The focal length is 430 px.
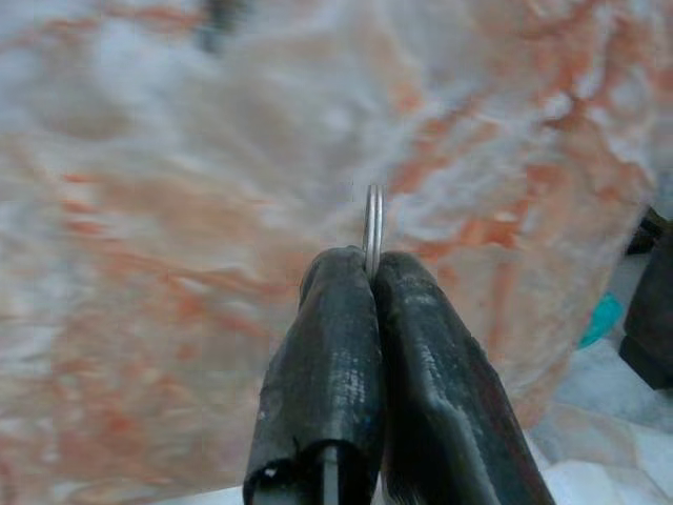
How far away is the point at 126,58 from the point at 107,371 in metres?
0.313

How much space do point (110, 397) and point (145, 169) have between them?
27.2 centimetres

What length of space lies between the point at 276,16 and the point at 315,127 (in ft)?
0.286

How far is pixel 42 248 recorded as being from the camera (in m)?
0.351

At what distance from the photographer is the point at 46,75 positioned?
0.942ft

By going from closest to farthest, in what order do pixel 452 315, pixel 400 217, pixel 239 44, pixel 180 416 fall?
pixel 452 315 → pixel 239 44 → pixel 400 217 → pixel 180 416

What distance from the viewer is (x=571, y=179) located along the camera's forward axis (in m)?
0.451

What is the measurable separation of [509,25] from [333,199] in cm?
20.5

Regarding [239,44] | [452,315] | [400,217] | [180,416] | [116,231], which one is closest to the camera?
[452,315]

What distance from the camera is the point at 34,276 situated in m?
0.362

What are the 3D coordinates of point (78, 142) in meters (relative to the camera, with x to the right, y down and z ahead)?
(-0.191, -0.078, 0.314)

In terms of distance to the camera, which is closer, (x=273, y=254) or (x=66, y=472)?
(x=273, y=254)

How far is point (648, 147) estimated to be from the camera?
0.455m

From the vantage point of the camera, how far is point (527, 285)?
52.5cm

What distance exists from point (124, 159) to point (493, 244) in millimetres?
376

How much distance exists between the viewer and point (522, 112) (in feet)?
1.281

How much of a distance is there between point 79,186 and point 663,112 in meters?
0.559

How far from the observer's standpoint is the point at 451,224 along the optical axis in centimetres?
44.1

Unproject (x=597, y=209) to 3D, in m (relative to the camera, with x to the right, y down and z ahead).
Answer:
(0.306, -0.043, 0.485)

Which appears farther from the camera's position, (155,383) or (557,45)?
(155,383)

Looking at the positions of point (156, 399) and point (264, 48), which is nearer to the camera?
point (264, 48)

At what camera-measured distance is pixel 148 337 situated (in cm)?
42.5

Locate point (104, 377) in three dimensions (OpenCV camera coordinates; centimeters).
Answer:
(-24.0, 13.6, 44.1)
